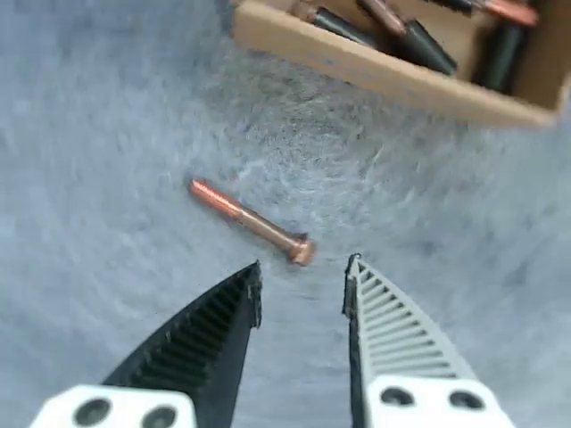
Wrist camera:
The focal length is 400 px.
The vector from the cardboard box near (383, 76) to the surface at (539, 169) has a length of 12 cm.
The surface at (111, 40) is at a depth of 20 cm.
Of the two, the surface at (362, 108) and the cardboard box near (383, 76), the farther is the surface at (362, 108).
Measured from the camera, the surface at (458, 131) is 23 cm away.
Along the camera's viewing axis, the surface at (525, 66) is 22 cm out.
